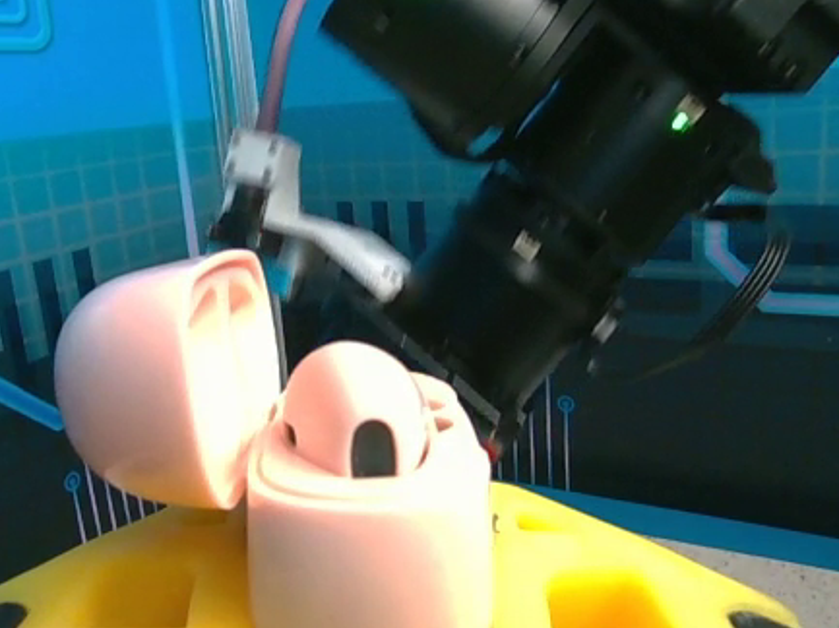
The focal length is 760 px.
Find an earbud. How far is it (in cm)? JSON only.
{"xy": [353, 406], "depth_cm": 6.3}
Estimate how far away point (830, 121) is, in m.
0.603
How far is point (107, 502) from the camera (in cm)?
73.6
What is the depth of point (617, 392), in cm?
73.9
